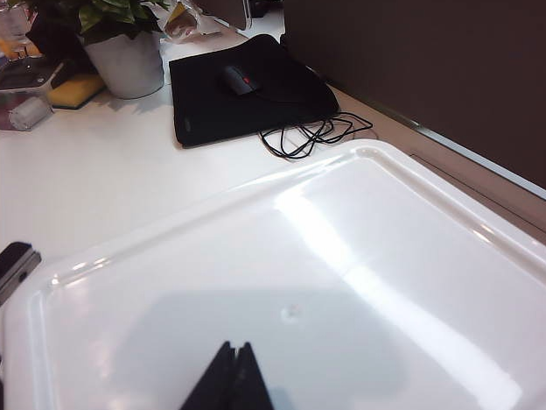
The range from the camera to the spot at pixel 190,108 is 68.6 cm.
A string stretched from the spot at pixel 205,185 to the spot at pixel 170,22 would measure 57.7 cm.
The spot at pixel 146,11 lies at roughly 66.1 cm from the camera.
Of the spot at pixel 143,201 and the potted plant at pixel 121,48, the more remote from the camera is the potted plant at pixel 121,48.
